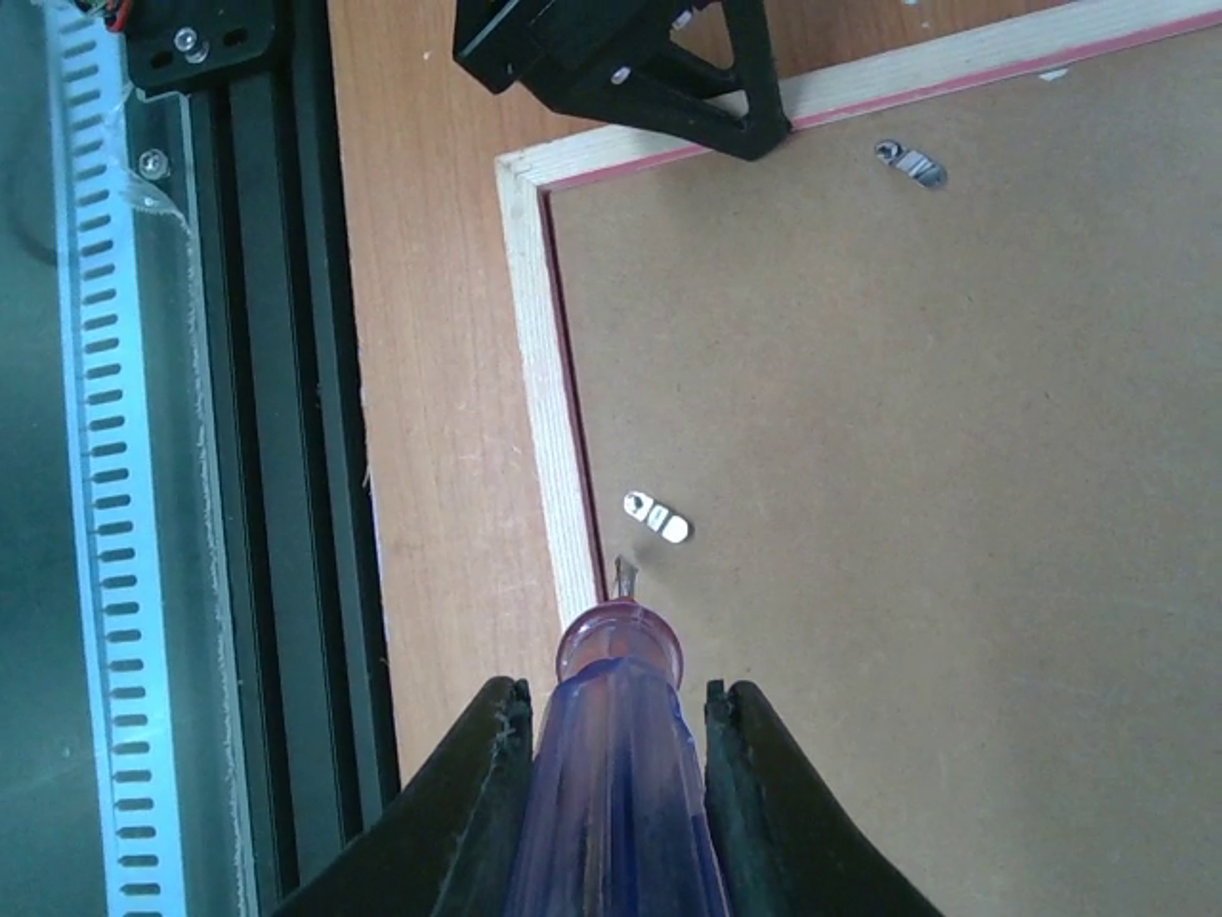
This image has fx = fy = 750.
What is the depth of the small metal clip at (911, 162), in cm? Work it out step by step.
Real span ≈ 2.4 cm
Opposite edges: (879, 143), (945, 183)
Span in pixels = √((945 − 879)² + (183 − 143)²) = 77 px
Depth = focal length × real span ÷ span in pixels = 750 × 2.4 ÷ 77 = 23.4 cm
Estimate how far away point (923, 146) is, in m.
0.235
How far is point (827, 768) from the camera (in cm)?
23.3
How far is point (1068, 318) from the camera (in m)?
0.222
